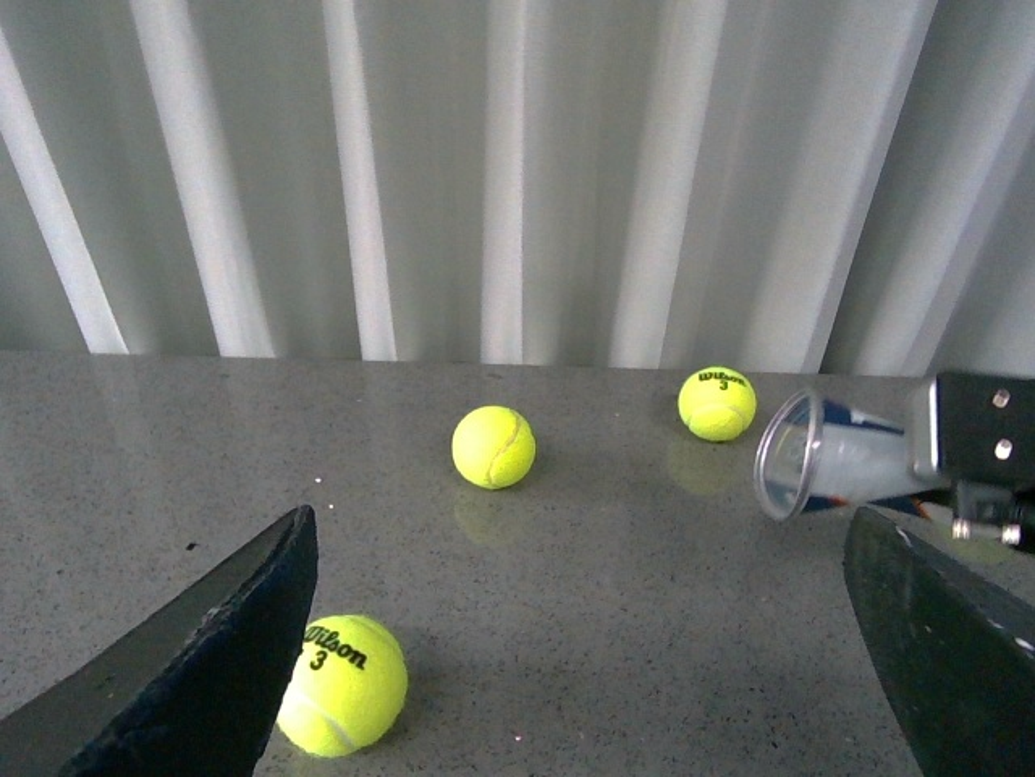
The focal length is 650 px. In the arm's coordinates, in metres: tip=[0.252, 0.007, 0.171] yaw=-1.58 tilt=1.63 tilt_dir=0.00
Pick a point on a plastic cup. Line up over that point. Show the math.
Plastic cup: pixel (809, 458)
Going straight down, the gripper lands: below the image
Gap right in the image ≈ 0.142 m
Gap up in the image ≈ 0.197 m
Image right, in the arm's axes = (cos(yaw), sin(yaw)) = (cos(-1.58), sin(-1.58)) = (-0.009, -1.000)
Image up, in the arm's axes = (-sin(yaw), cos(yaw)) = (1.000, -0.009)
Move = gap right * image right + gap up * image up = 0.142 * (-0.009, -1.000) + 0.197 * (1.000, -0.009) = (0.196, -0.144) m
Goal = tip + move = (0.252, 0.007) + (0.196, -0.144) = (0.448, -0.137) m
Distance to move = sqrt(0.196^2 + (-0.144)^2) = 0.243 m
Lined up before the move (within 0.02 m)? 0.243 >= 0.02, so no
